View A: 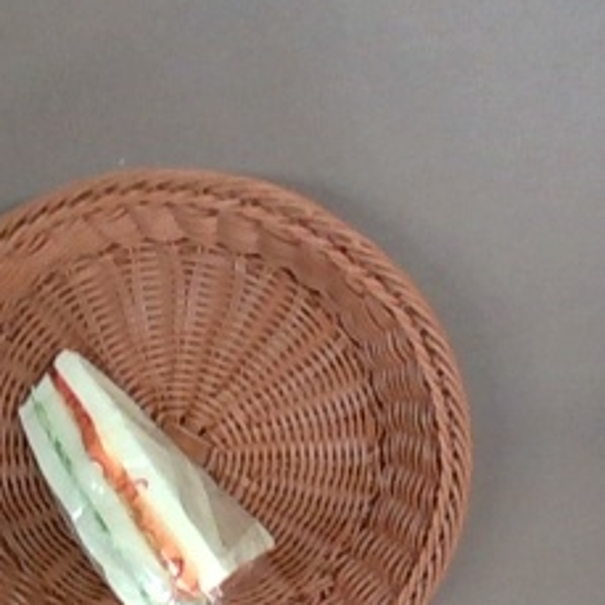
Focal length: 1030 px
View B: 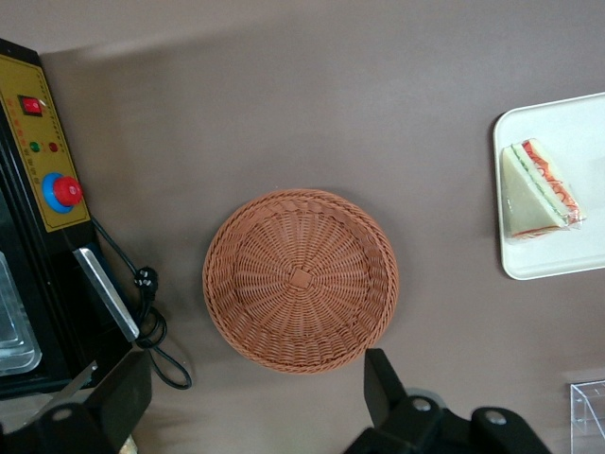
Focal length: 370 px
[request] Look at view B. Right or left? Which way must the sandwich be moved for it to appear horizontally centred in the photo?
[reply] left
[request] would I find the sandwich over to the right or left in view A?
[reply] left
